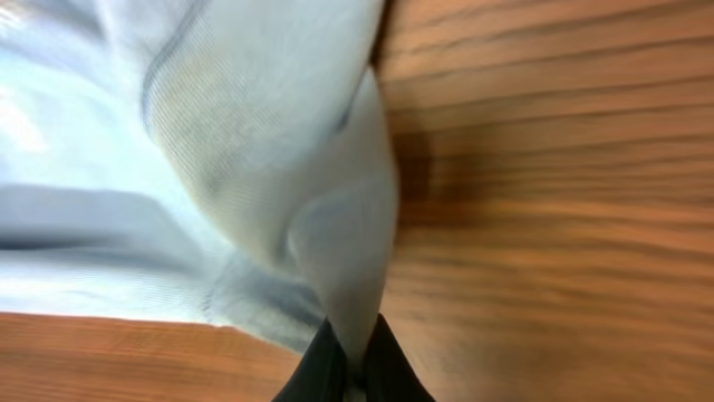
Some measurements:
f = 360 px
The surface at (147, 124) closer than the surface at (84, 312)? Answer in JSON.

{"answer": true}

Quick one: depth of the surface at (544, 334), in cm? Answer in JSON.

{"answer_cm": 12.4}

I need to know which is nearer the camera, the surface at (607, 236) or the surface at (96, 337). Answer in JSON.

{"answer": "surface at (607, 236)"}

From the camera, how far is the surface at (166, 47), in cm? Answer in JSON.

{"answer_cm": 12.5}

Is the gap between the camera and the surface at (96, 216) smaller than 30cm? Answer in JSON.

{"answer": true}

